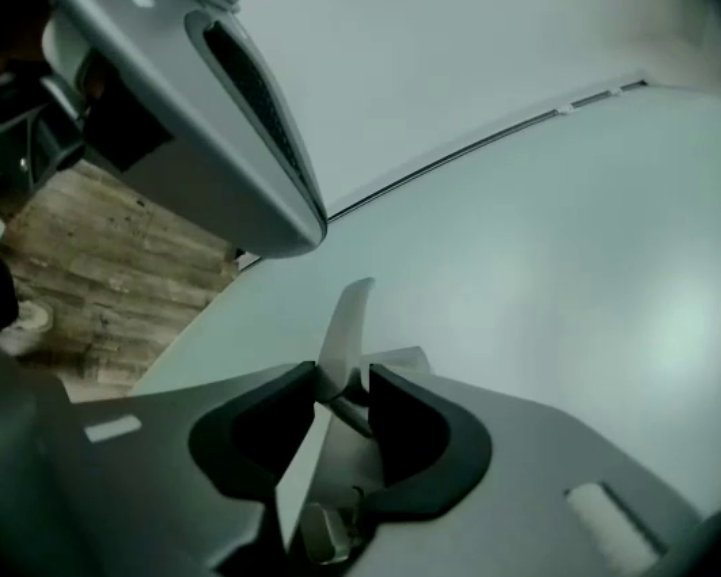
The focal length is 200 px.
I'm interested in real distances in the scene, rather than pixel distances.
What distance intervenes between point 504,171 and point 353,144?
0.51 metres

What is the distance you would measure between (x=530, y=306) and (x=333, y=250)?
2.188 ft

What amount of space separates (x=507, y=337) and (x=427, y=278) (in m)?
0.26

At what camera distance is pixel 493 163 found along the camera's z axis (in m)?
0.53

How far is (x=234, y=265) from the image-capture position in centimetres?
106.8

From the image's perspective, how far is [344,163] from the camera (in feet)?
2.23

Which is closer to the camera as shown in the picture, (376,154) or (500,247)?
(500,247)

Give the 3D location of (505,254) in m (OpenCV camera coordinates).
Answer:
(0.393, -0.083, 0.493)

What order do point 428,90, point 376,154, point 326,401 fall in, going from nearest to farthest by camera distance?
point 326,401
point 428,90
point 376,154

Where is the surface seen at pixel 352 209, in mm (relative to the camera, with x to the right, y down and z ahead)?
(-30, -315, 782)

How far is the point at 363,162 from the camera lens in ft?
2.19

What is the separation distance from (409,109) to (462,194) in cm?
32.6

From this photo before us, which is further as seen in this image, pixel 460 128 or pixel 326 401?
pixel 460 128

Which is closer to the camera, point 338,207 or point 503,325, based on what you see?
point 503,325

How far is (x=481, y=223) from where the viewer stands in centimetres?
53.7

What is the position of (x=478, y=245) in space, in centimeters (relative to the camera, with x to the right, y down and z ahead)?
(33.4, -11.6, 53.3)

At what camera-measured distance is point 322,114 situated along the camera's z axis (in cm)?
55.0

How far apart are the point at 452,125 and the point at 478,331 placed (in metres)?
0.64

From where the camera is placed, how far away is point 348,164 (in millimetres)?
682

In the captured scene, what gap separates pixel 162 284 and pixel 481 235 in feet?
4.10

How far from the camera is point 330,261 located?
0.79m

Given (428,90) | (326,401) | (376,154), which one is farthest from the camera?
(376,154)

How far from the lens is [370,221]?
28.71 inches
